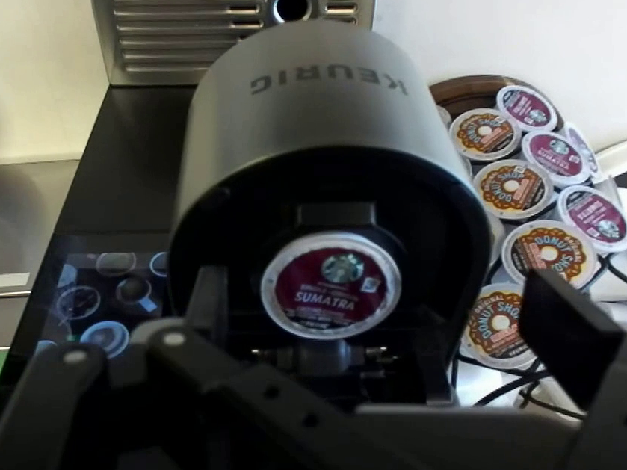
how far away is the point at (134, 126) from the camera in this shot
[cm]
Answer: 37.7 cm
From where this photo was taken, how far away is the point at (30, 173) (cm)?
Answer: 48.8 cm
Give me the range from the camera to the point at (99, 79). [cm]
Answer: 45.0 cm
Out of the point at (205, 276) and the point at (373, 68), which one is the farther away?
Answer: the point at (373, 68)
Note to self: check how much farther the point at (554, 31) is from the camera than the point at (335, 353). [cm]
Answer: 22.9 cm
